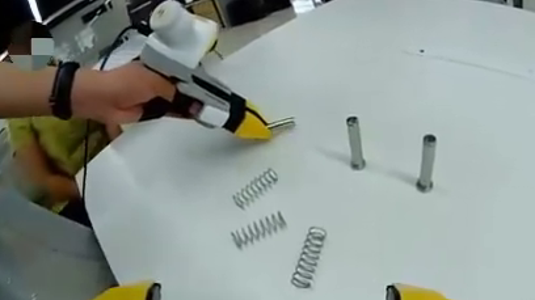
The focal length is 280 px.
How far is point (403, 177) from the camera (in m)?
0.25
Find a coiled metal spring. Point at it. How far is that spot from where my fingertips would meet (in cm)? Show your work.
Where the fingertips would meet: at (277, 295), depth ≈ 12.5 cm
Coiled metal spring: at (266, 178), depth ≈ 31.1 cm
Ahead = object depth − fingertip depth = 31.1 − 12.5 = 18.6 cm
Right of the fingertips ≈ -0.6 cm
Down from the fingertips ≈ -5.0 cm
Distance = √(ahead² + right² + down²) = √(18.6² + (-0.6)² + (-5.0)²) = 19.3 cm
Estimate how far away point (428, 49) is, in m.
0.43
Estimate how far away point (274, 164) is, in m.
0.33
